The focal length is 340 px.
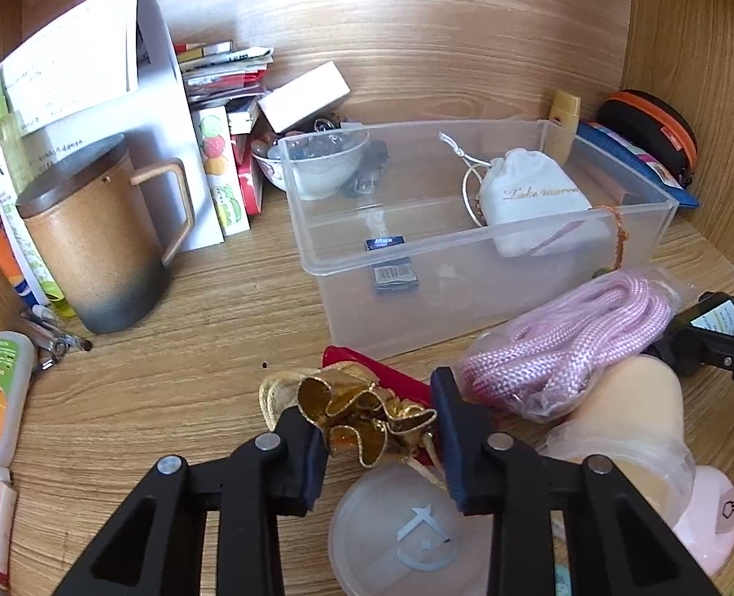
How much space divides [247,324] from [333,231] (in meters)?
0.10

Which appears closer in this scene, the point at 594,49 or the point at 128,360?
the point at 128,360

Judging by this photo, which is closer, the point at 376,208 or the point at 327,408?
the point at 327,408

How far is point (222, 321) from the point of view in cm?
19.9

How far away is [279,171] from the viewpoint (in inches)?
10.17

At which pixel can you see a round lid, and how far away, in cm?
(408, 548), 8.5 cm

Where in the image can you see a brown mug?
(96, 235)

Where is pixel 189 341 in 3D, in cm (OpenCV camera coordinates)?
(-11.0, 2.7, 18.7)

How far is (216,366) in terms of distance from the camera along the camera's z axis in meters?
0.17

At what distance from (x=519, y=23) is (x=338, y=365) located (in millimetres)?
427

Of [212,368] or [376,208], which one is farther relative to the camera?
[376,208]

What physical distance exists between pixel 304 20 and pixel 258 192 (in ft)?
0.60

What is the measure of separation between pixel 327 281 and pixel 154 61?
0.19 metres

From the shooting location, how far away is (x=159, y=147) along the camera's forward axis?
0.19 m

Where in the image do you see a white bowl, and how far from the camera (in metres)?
(326, 164), 0.253 metres

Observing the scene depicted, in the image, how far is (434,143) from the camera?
0.26 metres

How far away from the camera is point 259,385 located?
165 millimetres

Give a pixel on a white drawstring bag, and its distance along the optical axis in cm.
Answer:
[537, 202], 21.4 cm

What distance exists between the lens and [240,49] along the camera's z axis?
248 mm

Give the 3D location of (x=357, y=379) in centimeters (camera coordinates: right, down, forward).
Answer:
(-0.3, 2.5, 10.1)

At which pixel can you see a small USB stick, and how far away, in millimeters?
(391, 268), 128 millimeters

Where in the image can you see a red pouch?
(386, 378)

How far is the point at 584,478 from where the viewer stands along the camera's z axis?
0.06 metres
